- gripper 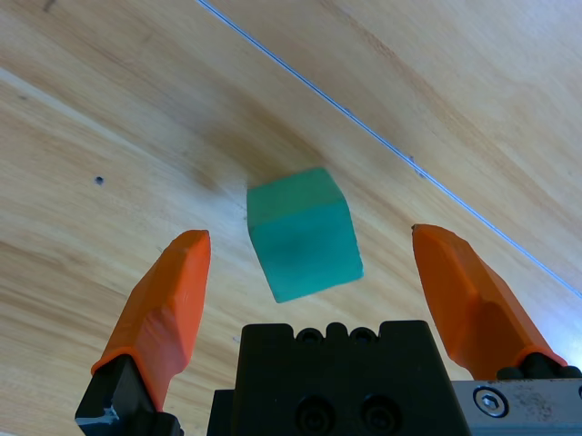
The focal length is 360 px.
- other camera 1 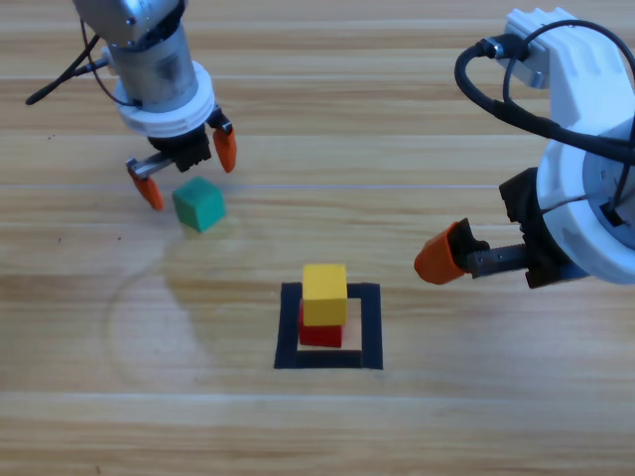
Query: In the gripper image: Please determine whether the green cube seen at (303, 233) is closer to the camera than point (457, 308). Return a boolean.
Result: false
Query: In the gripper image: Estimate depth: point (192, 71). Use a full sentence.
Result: The depth of point (192, 71) is 14.9 cm.
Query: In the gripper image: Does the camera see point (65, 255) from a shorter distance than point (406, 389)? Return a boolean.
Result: false
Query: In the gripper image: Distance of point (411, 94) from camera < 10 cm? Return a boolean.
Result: false
